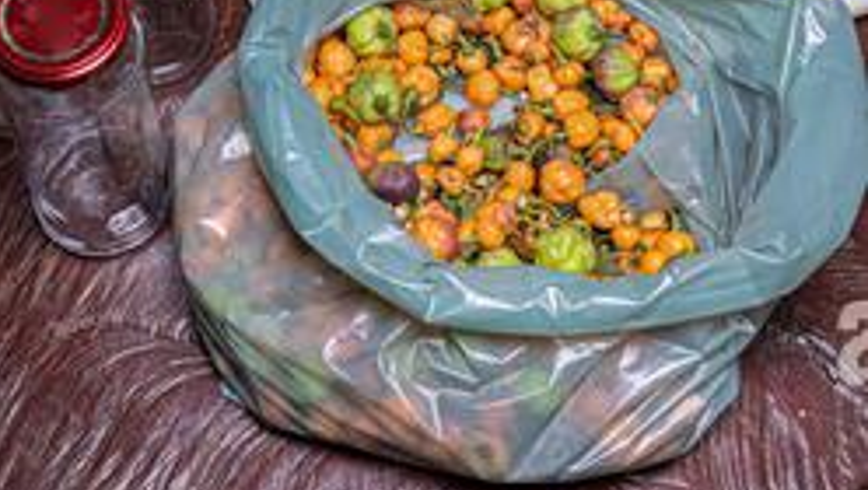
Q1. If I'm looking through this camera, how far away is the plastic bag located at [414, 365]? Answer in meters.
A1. 1.139 m.

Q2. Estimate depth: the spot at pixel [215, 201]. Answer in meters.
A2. Close to 1.192 m.

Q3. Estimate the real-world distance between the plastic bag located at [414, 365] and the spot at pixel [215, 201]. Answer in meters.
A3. Best guess: 0.123 m.

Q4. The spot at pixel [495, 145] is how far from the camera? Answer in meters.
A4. Estimated at 1.251 m.

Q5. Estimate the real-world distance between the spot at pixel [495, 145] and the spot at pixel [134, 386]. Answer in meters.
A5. Around 0.204 m, point to point.

